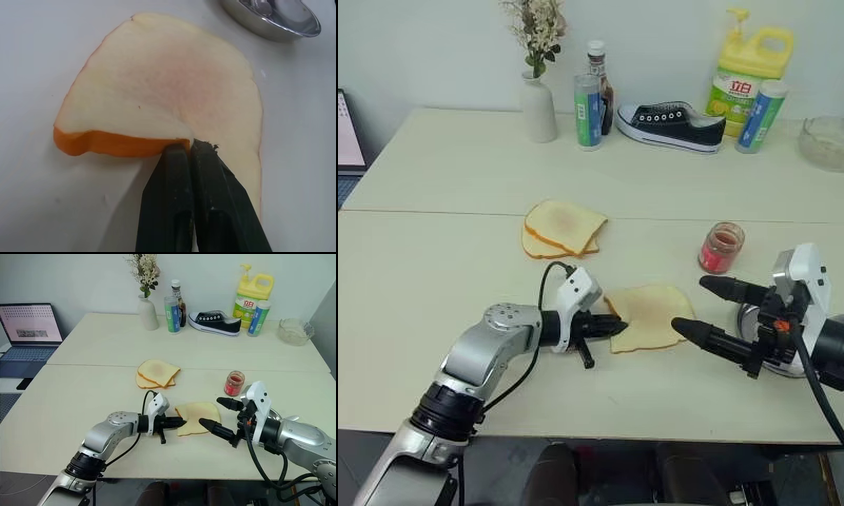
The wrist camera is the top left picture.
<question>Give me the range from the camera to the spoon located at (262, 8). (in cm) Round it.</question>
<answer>The range from the camera to the spoon located at (262, 8) is 26 cm.</answer>
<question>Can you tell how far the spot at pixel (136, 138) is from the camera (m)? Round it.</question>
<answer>In camera coordinates, the spot at pixel (136, 138) has a depth of 0.09 m.</answer>
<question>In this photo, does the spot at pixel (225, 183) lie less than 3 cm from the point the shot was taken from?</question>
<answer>no</answer>
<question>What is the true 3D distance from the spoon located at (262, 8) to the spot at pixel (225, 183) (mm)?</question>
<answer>The Euclidean distance from the spoon located at (262, 8) to the spot at pixel (225, 183) measures 277 mm.</answer>
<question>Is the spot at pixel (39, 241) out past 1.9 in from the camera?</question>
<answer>yes</answer>
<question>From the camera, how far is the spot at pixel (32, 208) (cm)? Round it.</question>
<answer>The spot at pixel (32, 208) is at a depth of 8 cm.</answer>
